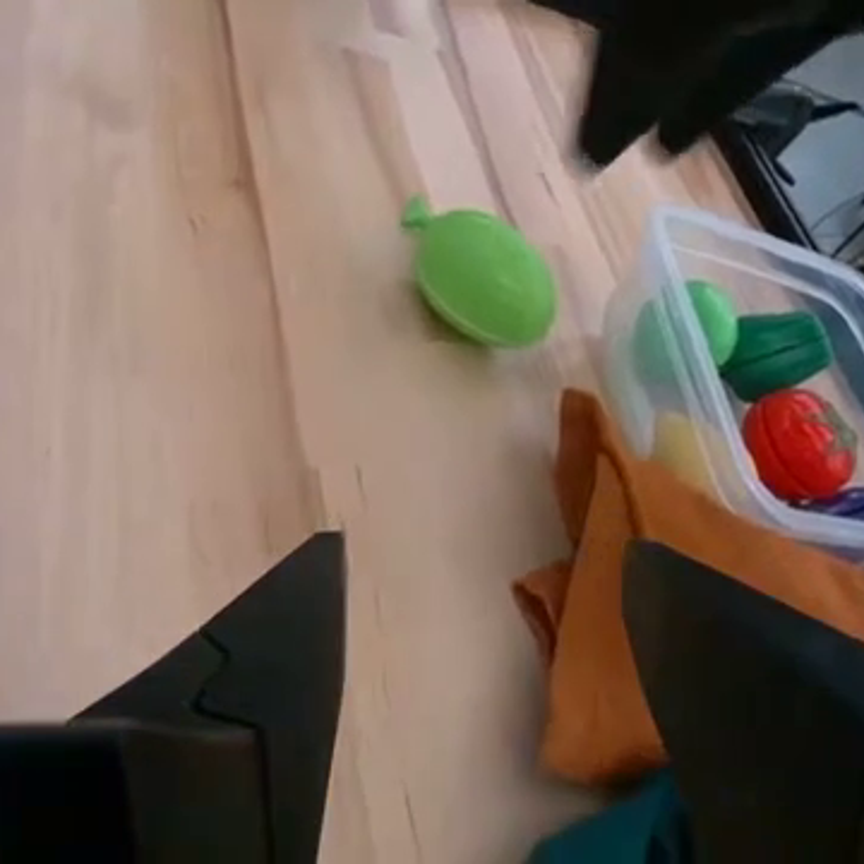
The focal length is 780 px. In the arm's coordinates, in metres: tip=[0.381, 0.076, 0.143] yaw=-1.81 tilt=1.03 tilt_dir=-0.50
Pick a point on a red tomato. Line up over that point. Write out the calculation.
Red tomato: pixel (802, 442)
Spot straight below the gripper: (234, 783)
Offset right in the picture ≈ 0.238 m
Offset up in the picture ≈ 0.162 m
Picture right, in the arm's axes = (cos(yaw), sin(yaw)) = (cos(-1.81), sin(-1.81)) = (-0.237, -0.972)
Picture up, in the arm's axes = (-sin(yaw), cos(yaw)) = (0.972, -0.237)
Move = offset right · picture right + offset up · picture up = 0.238 · (-0.237, -0.972) + 0.162 · (0.972, -0.237) = (0.101, -0.270) m
New position = tip + move = (0.381, 0.076) + (0.101, -0.270) = (0.482, -0.194) m
Length of the move = √(0.101² + (-0.270)²) = 0.288 m
Lined up before the move (within 0.02 m)? 0.288 ≥ 0.02, so no
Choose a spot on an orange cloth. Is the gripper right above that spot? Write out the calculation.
Orange cloth: pixel (627, 500)
Spot straight below the gripper: (234, 783)
Offset right in the picture ≈ 0.123 m
Offset up in the picture ≈ 0.100 m
Picture right, in the arm's axes = (cos(yaw), sin(yaw)) = (cos(-1.81), sin(-1.81)) = (-0.237, -0.972)
Picture up, in the arm's axes = (-sin(yaw), cos(yaw)) = (0.972, -0.237)
Move = offset right · picture right + offset up · picture up = 0.123 · (-0.237, -0.972) + 0.100 · (0.972, -0.237) = (0.068, -0.143) m
New position = tip + move = (0.381, 0.076) + (0.068, -0.143) = (0.449, -0.067) m
Length of the move = √(0.068² + (-0.143)²) = 0.158 m
Lined up (within 0.02 m)? 0.158 ≥ 0.02, so no
